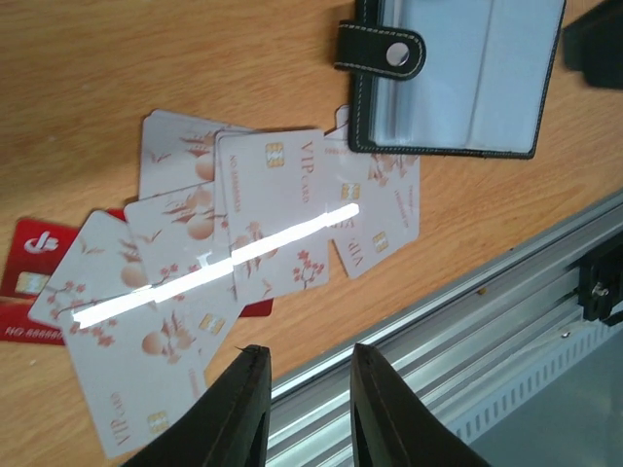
Query: A sideways reach starts at the red card at 29,268 and ends at the round metal snap at 396,55. Which image direction is that, right or left?
Result: Right
Query: Which side of the loose cards at 273,214, right or left from the camera's view, is nearer to the red card at 29,268 for a hand to reach in?
Result: Left
Query: If the round metal snap at 396,55 is towed to the left on screen, is it being pulled toward the loose cards at 273,214?
Result: Yes
